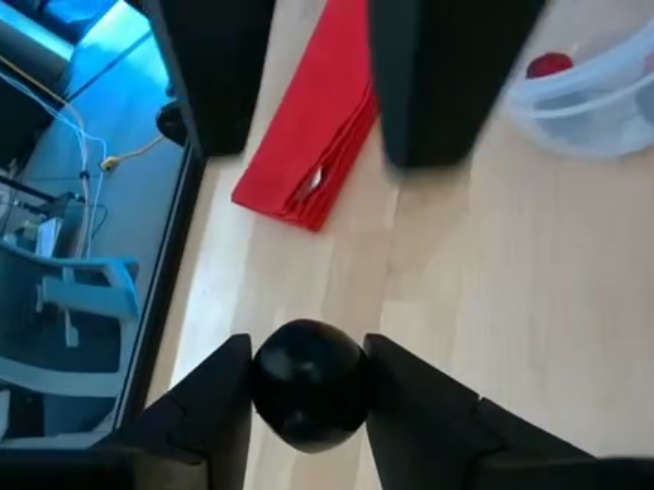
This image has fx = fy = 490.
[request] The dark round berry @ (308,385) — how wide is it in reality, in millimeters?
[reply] Around 24 millimeters, I'd say.
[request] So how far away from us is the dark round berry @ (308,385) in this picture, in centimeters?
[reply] The dark round berry @ (308,385) sits about 8.8 centimeters away.
